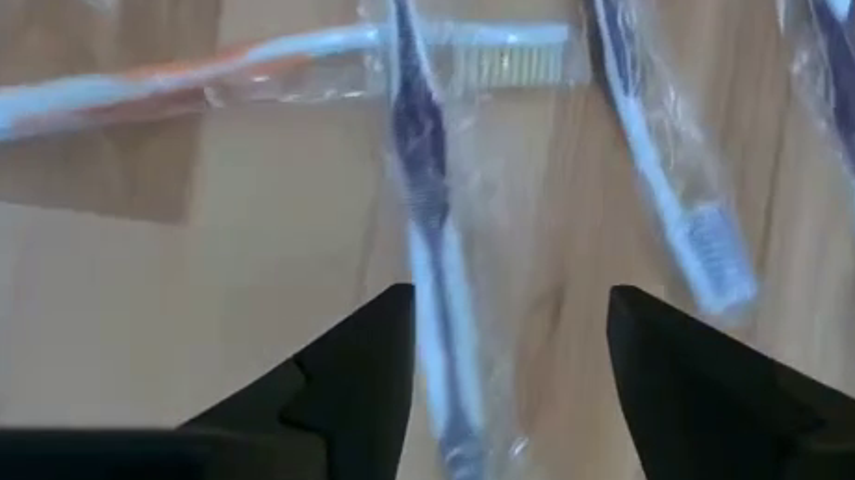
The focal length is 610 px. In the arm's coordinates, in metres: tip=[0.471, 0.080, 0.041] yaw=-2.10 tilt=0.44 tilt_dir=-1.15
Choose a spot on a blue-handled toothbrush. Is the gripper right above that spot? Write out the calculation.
Blue-handled toothbrush: at (425, 188)
Going straight down, the gripper lands at: (452, 277)
Error right in the image ≈ -0.007 m
Error up in the image ≈ 0.022 m
Image right, in the arm's axes = (cos(yaw), sin(yaw)) = (cos(-2.10), sin(-2.10)) = (-0.505, -0.863)
Image up, in the arm's axes = (-sin(yaw), cos(yaw)) = (0.863, -0.505)
Move = error right × image right + error up × image up = -0.007 × (-0.505, -0.863) + 0.022 × (0.863, -0.505) = (0.023, -0.005) m
Target = tip + move = (0.471, 0.080) + (0.023, -0.005) = (0.494, 0.075) m
Length of the move = √(0.023² + (-0.005)²) = 0.024 m
Lined up (within 0.02 m)? 0.024 ≥ 0.02, so no
